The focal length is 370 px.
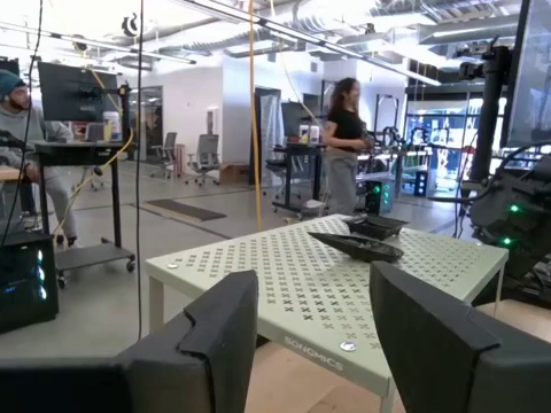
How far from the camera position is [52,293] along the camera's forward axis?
79.73 inches

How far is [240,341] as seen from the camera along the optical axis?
80 millimetres

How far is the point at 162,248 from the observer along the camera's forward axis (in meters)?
3.046

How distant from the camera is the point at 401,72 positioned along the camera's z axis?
471.7 cm

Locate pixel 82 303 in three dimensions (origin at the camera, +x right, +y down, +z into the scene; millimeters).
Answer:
(-1171, 588, 2235)

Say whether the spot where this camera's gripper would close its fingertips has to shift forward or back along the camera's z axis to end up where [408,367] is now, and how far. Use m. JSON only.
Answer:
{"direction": "back", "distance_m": 0.028}

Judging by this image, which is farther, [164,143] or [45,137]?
[164,143]

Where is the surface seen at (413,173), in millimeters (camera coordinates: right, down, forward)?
(1844, -435, 4948)

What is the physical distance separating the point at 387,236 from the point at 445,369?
373 millimetres

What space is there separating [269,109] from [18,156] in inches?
125.12

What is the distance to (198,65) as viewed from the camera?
538.3 cm

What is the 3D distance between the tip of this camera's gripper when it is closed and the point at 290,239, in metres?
0.300

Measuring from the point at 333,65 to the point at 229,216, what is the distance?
2502 mm

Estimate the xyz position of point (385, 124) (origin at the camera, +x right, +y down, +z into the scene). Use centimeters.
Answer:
(145.7, -108.9, 494.0)

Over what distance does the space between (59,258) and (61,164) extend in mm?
641

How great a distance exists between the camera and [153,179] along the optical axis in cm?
581.6

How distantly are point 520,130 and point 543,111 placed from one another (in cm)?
23.3

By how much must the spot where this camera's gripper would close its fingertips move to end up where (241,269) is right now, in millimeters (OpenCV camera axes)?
(-39, 32, 204)

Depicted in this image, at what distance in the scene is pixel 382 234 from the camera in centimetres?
41.6

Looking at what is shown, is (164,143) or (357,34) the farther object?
(164,143)

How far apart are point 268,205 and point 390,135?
184.2 centimetres

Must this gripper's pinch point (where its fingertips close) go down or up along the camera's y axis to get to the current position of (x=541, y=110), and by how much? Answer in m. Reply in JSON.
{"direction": "up", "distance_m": 0.332}

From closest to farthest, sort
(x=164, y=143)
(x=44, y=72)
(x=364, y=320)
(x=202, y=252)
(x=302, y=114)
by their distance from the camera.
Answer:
(x=364, y=320) < (x=202, y=252) < (x=44, y=72) < (x=302, y=114) < (x=164, y=143)

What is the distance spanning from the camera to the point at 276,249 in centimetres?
36.9

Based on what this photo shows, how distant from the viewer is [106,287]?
2.450 meters

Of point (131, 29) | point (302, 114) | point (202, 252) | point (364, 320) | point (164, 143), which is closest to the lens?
point (364, 320)

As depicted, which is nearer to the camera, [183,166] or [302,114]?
[302,114]
